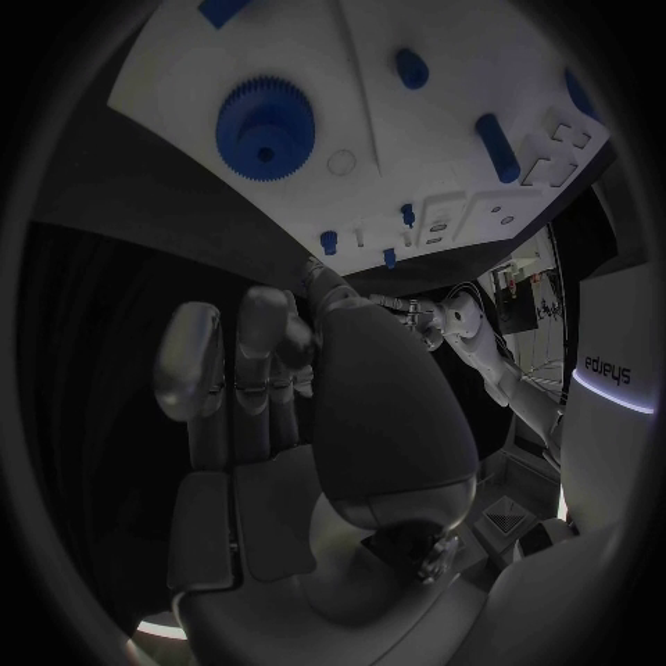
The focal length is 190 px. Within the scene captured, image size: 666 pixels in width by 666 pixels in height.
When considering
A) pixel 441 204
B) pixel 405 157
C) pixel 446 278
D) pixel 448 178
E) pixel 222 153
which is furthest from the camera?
pixel 446 278

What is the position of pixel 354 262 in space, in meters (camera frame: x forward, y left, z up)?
(0.319, -0.046, 0.099)

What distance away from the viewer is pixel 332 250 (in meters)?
0.221

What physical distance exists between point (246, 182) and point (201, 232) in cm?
8.7

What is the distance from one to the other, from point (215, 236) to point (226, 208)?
0.048 metres

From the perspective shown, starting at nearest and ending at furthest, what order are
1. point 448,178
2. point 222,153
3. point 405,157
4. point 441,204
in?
point 222,153, point 405,157, point 448,178, point 441,204

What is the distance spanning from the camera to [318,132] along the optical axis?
0.097 meters

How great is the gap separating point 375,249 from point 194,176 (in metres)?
0.251

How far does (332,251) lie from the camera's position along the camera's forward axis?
222 mm

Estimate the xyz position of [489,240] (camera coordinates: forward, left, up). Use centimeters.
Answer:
(25.8, -30.3, 14.0)

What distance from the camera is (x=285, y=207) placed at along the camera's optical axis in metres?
0.163

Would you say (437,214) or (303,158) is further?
(437,214)

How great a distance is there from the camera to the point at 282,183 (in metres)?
0.134

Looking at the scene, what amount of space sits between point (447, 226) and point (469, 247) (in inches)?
5.86

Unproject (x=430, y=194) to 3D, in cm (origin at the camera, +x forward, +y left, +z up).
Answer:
(16.3, -11.1, 12.0)

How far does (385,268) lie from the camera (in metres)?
0.378

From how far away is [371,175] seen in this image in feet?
0.455

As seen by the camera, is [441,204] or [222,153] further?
[441,204]

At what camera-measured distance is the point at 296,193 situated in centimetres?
14.8

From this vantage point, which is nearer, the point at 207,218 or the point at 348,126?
the point at 348,126

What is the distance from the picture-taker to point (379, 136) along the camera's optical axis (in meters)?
0.093

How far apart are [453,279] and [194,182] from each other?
670 mm

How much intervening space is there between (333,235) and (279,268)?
122 mm
